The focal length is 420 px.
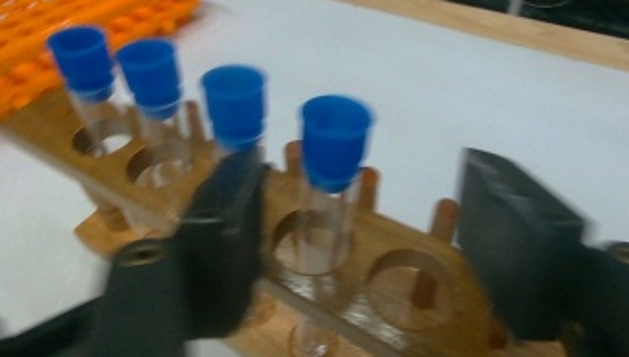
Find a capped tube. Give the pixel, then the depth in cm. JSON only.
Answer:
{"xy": [326, 189], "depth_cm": 8.7}

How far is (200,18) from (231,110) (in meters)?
0.345

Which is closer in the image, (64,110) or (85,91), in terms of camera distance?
(85,91)

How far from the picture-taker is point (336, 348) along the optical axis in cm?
16.7

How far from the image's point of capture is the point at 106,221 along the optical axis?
206mm

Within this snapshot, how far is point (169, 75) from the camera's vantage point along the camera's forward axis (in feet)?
0.379

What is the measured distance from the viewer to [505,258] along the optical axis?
0.076m

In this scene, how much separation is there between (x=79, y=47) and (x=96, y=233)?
0.115m

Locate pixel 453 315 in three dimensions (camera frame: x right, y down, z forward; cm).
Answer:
(3.3, 3.3, 10.0)

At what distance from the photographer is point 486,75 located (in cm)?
31.4

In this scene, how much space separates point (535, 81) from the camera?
1.009ft

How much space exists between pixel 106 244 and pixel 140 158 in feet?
0.268

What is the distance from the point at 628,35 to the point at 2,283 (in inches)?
76.90

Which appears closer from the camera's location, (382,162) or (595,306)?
(595,306)

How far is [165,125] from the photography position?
0.126 meters

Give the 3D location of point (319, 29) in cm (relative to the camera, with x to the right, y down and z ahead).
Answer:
(0.5, -13.6, 37.6)

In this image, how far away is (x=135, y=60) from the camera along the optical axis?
0.115 metres

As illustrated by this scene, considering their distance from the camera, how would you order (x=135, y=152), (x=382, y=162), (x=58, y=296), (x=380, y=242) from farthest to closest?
(x=382, y=162) > (x=58, y=296) > (x=135, y=152) > (x=380, y=242)
